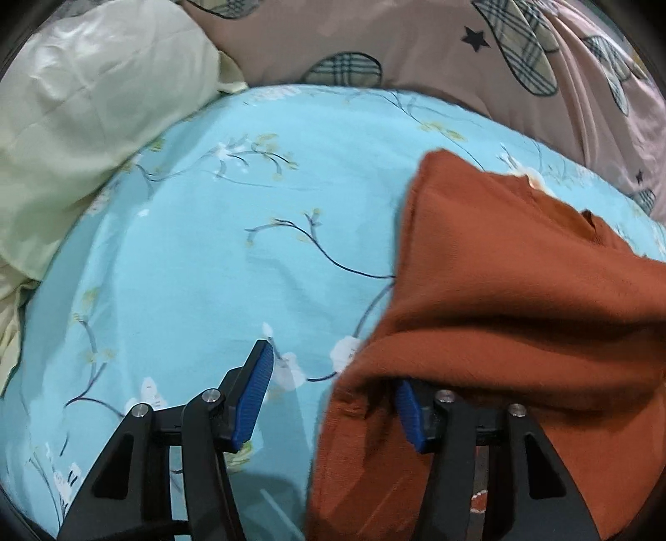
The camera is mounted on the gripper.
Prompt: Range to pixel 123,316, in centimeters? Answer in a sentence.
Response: It's about 12.5 centimetres away.

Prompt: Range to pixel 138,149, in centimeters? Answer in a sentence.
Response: It's about 23.1 centimetres away.

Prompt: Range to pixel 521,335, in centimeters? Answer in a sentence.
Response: It's about 9.2 centimetres away.

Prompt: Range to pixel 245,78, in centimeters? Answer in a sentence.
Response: It's about 32.9 centimetres away.

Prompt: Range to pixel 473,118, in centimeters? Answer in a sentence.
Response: It's about 28.9 centimetres away.

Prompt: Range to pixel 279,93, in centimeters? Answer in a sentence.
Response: It's about 30.1 centimetres away.

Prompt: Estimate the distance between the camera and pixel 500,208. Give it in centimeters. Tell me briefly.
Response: Roughly 15.1 centimetres from the viewpoint.

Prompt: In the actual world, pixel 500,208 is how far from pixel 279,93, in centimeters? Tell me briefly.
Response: Best guess: 33.3 centimetres.

